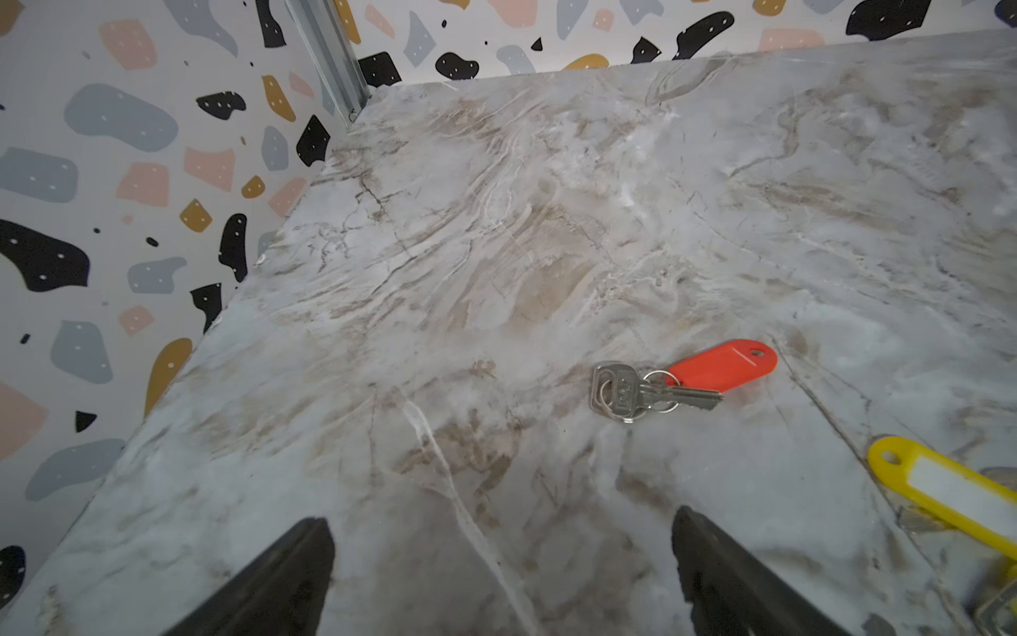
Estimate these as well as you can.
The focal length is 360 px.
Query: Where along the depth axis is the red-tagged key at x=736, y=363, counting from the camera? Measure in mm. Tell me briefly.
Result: In camera coordinates, the red-tagged key at x=736, y=363 has a depth of 160 millimetres.
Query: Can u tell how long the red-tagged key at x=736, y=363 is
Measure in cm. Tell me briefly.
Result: In real life, the red-tagged key at x=736, y=363 is about 4.5 centimetres long.
